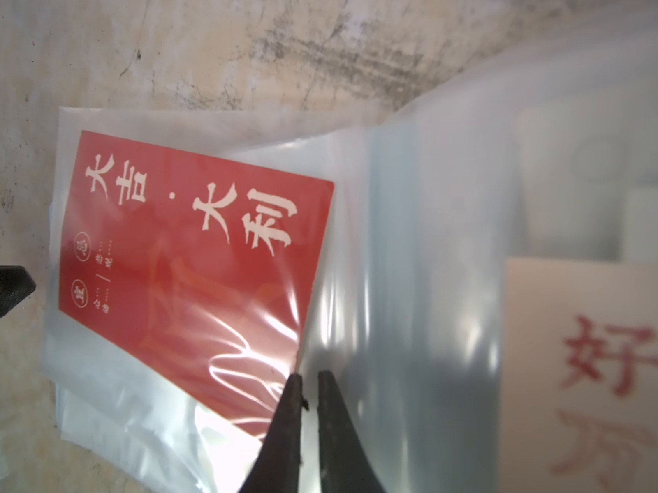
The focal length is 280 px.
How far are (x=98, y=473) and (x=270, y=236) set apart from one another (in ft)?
0.628

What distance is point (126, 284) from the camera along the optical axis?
12.4cm

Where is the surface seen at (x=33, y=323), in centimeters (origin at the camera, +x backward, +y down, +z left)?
(-20.0, 5.6, 22.9)

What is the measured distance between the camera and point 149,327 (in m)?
0.121

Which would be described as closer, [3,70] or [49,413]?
[49,413]

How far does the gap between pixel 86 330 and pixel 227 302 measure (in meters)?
0.101

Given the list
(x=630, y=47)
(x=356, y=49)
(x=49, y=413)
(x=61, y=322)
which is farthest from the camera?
(x=49, y=413)

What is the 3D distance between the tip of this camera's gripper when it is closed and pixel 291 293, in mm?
33

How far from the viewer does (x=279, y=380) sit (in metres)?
0.101

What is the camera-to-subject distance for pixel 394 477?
0.092 m

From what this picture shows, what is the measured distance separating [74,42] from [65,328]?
0.572 feet

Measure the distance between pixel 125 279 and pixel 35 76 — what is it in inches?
7.87

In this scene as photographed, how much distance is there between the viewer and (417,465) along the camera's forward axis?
8.9cm

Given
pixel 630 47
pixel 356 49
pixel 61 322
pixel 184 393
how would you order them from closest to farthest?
pixel 630 47, pixel 356 49, pixel 184 393, pixel 61 322

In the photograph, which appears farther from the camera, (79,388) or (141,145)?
(79,388)

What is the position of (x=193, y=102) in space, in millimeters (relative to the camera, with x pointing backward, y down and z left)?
(-125, -64, 65)

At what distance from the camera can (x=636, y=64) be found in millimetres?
71

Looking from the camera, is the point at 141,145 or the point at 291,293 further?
the point at 141,145

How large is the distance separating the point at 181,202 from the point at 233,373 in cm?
6.9

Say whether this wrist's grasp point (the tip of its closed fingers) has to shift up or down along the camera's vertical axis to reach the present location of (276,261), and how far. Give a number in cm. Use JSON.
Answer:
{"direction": "up", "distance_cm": 4.2}

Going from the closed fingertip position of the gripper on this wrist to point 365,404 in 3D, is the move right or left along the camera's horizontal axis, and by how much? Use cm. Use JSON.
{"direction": "right", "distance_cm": 1.8}

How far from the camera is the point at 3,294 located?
0.133m

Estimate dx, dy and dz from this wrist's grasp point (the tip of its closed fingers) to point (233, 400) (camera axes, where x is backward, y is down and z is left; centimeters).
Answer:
(-1.2, 0.9, 3.2)

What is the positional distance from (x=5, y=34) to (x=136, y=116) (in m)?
0.221

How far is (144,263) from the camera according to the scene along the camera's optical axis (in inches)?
4.70

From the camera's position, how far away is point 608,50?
0.072 m

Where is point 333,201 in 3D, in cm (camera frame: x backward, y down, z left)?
(-9.3, -1.4, -0.1)
